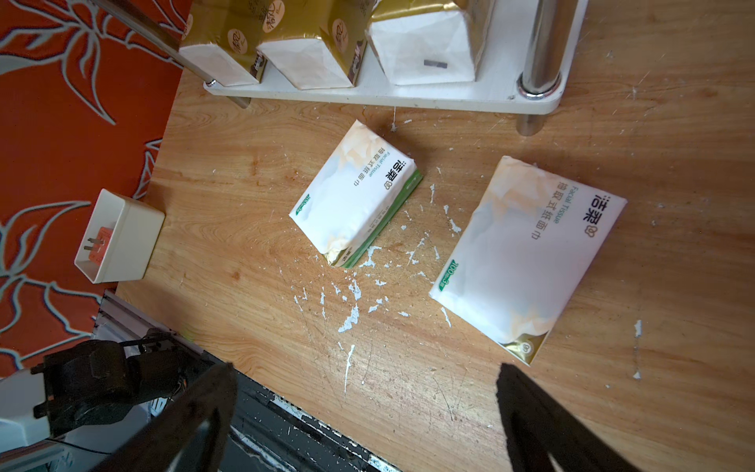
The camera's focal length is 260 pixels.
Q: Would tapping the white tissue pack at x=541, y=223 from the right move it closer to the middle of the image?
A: yes
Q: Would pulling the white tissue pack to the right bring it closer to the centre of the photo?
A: no
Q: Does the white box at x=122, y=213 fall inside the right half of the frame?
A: no
